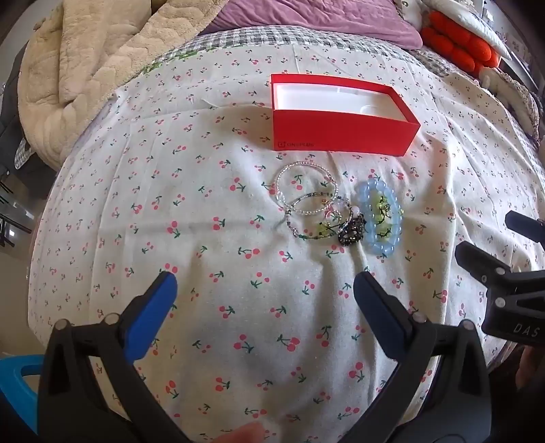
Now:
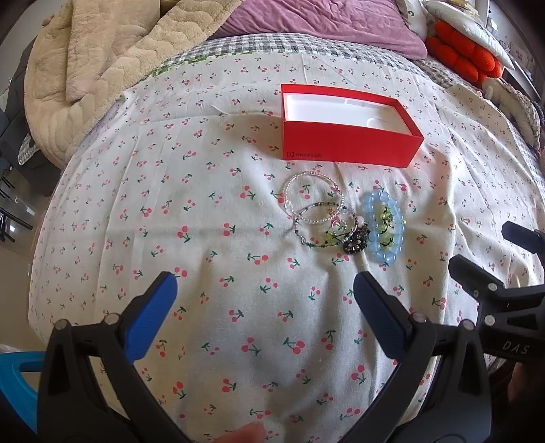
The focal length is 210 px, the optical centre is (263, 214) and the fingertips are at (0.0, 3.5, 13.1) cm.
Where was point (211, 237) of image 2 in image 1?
[201, 231]
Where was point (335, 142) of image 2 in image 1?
[328, 131]
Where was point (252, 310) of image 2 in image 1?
[243, 306]
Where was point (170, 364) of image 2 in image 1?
[162, 362]
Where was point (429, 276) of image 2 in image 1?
[429, 267]
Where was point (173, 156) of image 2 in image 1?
[163, 152]
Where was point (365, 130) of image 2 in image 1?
[359, 117]
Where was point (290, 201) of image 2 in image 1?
[281, 192]
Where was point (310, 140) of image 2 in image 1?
[301, 129]
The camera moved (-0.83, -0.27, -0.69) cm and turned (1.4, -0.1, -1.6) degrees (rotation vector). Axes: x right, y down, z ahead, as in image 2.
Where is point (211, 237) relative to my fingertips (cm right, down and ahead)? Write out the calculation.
Same point in image 1: (201, 231)
Lens distortion: too large to triangulate
Estimated depth ≈ 19.7 cm
Right of the camera = (x - centre x) × depth / focal length = (211 - 263) × 19.7 / 210 = -4.9 cm
Down from the camera = (y - centre y) × depth / focal length = (237 - 214) × 19.7 / 210 = 2.2 cm
From the fingertips = (right, down, depth) - fingertips = (-4.9, 2.2, 19.7) - (0.0, 3.5, 13.1) = (-4.9, -1.3, 6.6) cm
Between the fingers? no
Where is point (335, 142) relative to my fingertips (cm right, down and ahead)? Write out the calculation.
Same point in image 1: (328, 131)
Lens distortion: small
Corrected for the turn = (328, 131) rotated by (-1.4, 0.1, 1.6) degrees = (330, 139)
Disparity in x = 330 - 335 = -5 px, too small to triangulate
Estimated depth ≈ 21.6 cm
Right of the camera ≈ 8.1 cm
Down from the camera ≈ -8.0 cm
From the fingertips = (right, down, depth) - fingertips = (8.1, -8.0, 21.6) - (0.0, 3.5, 13.1) = (8.1, -11.5, 8.5) cm
Between the fingers? no
